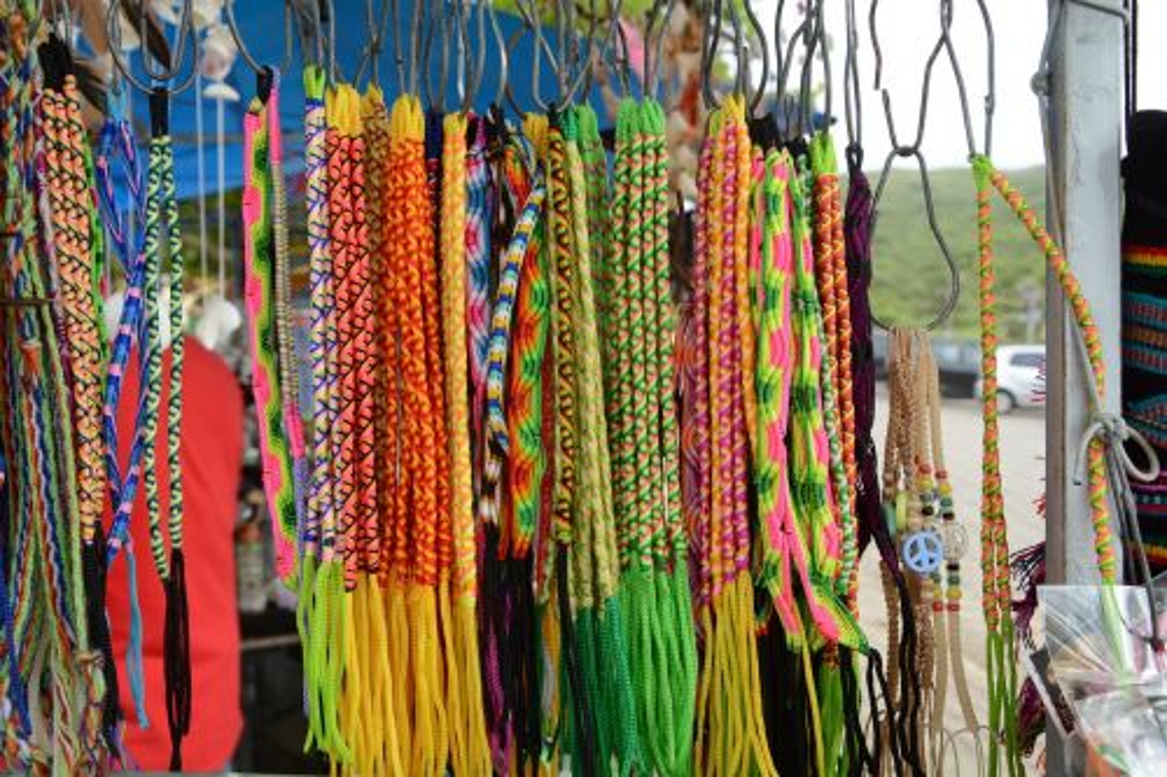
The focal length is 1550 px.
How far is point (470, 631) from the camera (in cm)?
64.6
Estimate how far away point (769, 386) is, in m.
0.642
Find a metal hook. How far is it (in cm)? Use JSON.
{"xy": [932, 225], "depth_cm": 64.9}
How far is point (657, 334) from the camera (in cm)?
64.7
